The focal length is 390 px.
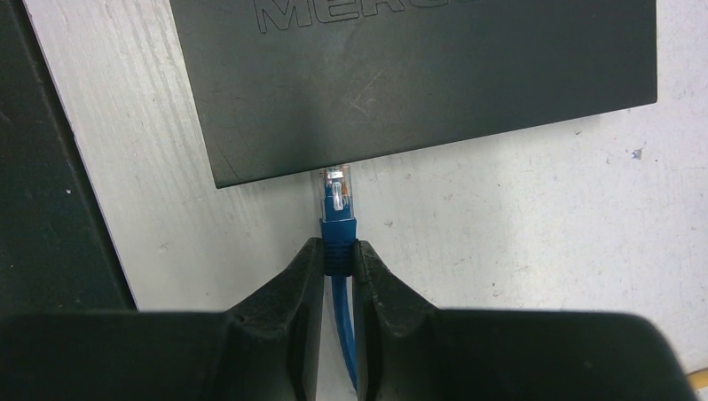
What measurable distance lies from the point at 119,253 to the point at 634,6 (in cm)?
20.6

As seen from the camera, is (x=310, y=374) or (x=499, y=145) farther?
(x=499, y=145)

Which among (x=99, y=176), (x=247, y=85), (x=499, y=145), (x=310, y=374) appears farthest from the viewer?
(x=499, y=145)

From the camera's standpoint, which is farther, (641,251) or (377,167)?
(641,251)

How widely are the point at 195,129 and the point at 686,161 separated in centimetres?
21.1

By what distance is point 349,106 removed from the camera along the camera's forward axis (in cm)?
12.5

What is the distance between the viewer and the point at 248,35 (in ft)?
0.39

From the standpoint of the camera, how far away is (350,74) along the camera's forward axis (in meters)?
0.12

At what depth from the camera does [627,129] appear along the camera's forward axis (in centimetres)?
16.8

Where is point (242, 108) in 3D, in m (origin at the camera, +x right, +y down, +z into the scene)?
(-0.035, -0.029, 0.121)

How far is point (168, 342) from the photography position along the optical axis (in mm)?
31

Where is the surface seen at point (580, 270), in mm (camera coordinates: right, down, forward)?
(104, 32, 177)

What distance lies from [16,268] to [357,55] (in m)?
0.15

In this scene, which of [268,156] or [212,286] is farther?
[212,286]

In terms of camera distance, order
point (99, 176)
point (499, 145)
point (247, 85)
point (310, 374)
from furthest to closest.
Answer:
point (499, 145)
point (99, 176)
point (247, 85)
point (310, 374)

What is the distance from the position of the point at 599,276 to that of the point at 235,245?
16.4 cm

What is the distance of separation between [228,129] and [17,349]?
98 mm

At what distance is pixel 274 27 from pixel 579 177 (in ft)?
0.46

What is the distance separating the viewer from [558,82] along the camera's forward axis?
0.436 ft

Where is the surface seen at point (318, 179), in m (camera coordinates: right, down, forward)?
(-0.014, -0.008, 0.153)

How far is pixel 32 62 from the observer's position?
131 millimetres

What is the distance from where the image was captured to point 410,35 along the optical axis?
12.3 cm

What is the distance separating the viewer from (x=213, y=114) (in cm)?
12.0
